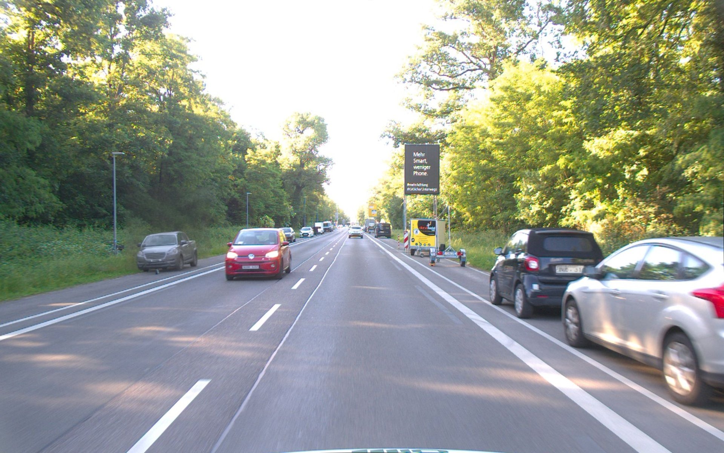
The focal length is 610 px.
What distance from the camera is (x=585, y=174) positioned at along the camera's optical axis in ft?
79.2

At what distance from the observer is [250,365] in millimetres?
6661

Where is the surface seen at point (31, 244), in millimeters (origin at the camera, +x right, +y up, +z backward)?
(-13475, -825, -24364)

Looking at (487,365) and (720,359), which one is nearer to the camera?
(720,359)

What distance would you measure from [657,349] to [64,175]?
35252 millimetres

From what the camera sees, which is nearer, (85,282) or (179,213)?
(85,282)

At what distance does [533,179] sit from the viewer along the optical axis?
32.5 metres

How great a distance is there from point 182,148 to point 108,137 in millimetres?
17252

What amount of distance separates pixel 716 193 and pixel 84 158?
105 ft

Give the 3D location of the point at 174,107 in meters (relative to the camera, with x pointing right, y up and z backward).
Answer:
(-15.56, 8.85, -48.95)

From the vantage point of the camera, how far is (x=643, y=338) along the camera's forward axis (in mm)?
6349

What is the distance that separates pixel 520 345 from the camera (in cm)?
809

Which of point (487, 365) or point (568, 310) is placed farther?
point (568, 310)

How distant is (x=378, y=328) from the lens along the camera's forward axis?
9143 mm

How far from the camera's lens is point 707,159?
16861 mm

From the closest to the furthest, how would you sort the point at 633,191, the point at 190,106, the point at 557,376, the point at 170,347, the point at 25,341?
the point at 557,376
the point at 170,347
the point at 25,341
the point at 633,191
the point at 190,106

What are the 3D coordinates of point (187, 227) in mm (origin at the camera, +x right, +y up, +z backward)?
(-6708, -173, -22605)

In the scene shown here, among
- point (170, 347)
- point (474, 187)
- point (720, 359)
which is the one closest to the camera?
point (720, 359)

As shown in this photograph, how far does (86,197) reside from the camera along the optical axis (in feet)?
134

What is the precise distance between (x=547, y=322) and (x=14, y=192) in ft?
84.6

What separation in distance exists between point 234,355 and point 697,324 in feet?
16.1

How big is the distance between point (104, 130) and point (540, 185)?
81.0 feet

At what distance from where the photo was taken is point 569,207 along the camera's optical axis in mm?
30992
